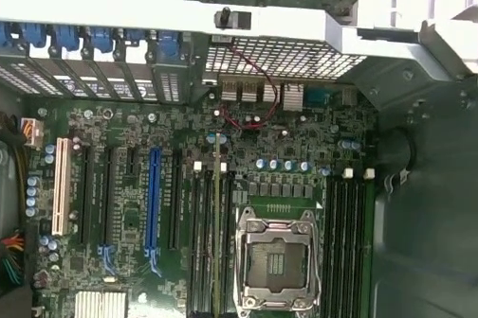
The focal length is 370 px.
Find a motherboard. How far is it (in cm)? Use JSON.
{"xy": [170, 214], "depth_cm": 33.9}
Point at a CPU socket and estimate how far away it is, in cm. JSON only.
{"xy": [277, 278], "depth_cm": 34.3}
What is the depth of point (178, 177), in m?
0.338
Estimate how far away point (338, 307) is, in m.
0.345
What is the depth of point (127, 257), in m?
0.341
